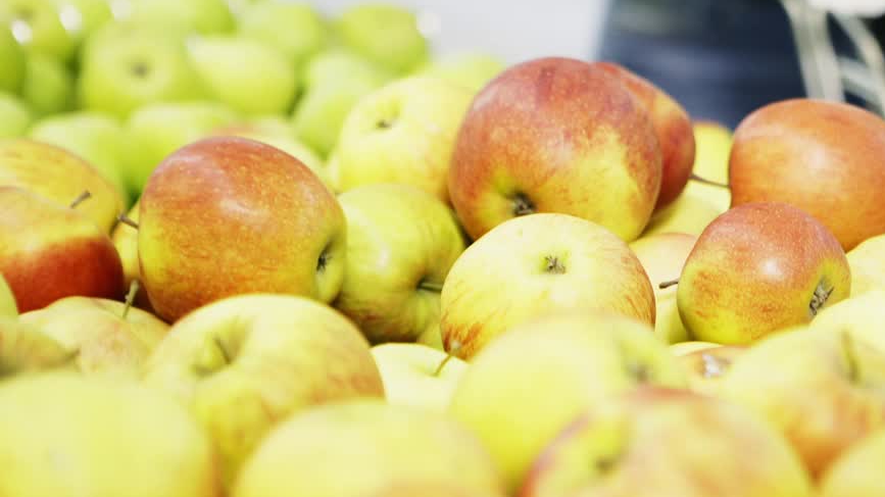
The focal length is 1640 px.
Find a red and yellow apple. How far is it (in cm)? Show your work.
Location: (556, 150)
Endpoints: (455, 148), (661, 153)
Span in the image = √((661 - 455)² + (153 - 148)²) = 206 px
Actual span ≈ 8.4 cm
Depth = focal length × actual span / span in the image = 1640 × 8.4 / 206 = 66.9 cm
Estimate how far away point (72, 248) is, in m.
0.64
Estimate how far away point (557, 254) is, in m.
0.62
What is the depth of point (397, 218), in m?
0.68
